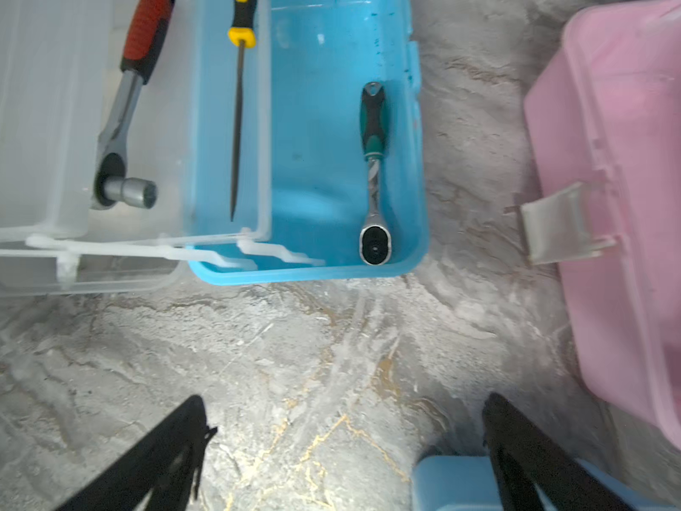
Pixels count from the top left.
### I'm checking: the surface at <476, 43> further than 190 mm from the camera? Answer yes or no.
yes

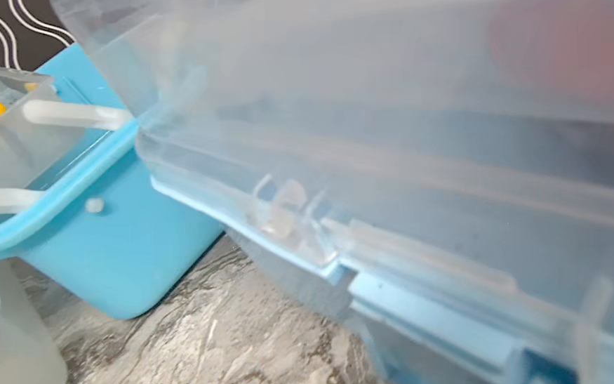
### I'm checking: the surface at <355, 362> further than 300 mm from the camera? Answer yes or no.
no

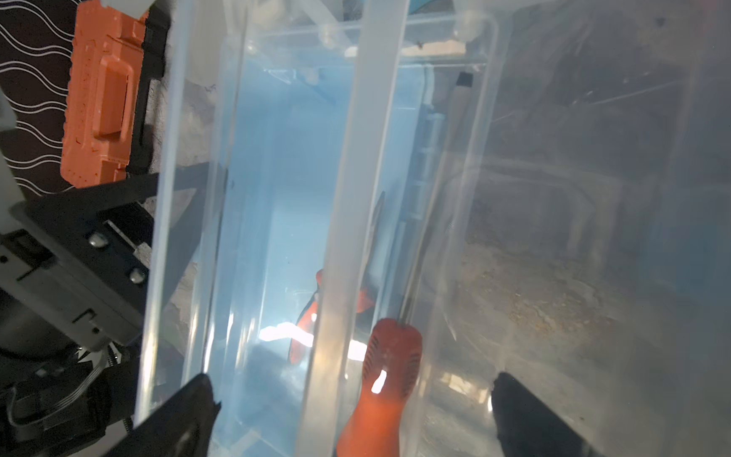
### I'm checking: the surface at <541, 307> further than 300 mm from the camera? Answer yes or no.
no

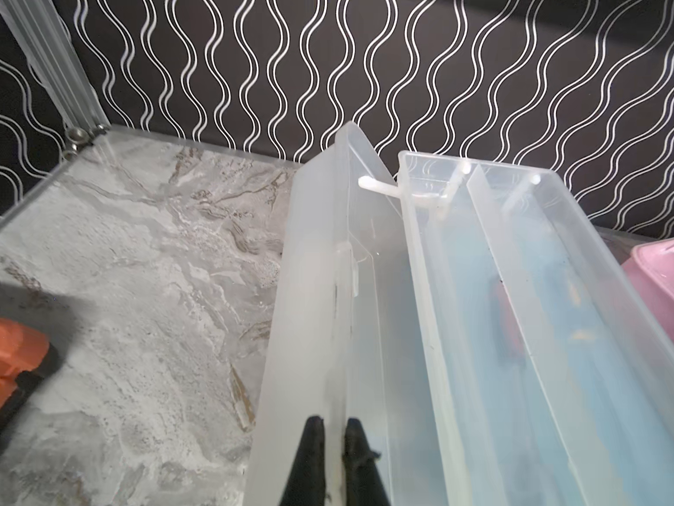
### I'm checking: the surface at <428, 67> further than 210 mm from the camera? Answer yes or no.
yes

